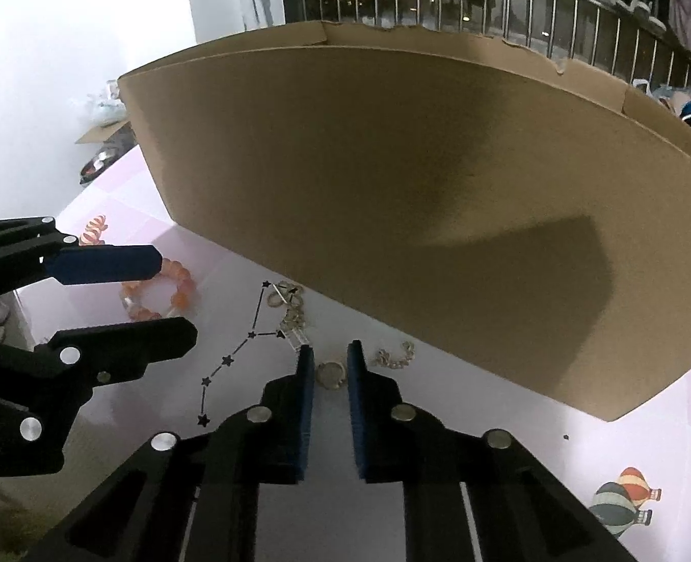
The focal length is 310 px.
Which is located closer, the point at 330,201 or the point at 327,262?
the point at 330,201

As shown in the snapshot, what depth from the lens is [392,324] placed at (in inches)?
5.44

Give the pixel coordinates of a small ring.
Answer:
[331, 375]

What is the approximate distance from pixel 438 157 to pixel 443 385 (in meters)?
0.091

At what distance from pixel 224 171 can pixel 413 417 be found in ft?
0.383

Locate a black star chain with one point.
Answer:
[230,360]

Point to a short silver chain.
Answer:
[395,355]

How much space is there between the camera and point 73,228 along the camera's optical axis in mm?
215

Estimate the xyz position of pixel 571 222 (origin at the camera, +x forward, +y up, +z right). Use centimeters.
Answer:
(5.9, 1.4, 5.4)

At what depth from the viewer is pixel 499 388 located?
4.60 inches

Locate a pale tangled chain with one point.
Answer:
[288,299]

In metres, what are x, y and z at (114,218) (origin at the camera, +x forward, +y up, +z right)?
(0.216, 0.056, -0.201)

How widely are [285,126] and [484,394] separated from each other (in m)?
0.125

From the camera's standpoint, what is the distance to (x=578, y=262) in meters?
0.065

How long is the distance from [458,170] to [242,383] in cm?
11.4

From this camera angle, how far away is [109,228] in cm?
20.6

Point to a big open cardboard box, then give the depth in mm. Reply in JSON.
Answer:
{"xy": [433, 197], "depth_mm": 78}

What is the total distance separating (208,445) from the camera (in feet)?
0.208

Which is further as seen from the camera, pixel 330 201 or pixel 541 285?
pixel 330 201

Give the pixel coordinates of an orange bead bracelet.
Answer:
(179, 294)

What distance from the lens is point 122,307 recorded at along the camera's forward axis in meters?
0.153

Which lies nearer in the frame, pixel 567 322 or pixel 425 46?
pixel 567 322

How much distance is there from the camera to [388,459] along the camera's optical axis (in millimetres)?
69
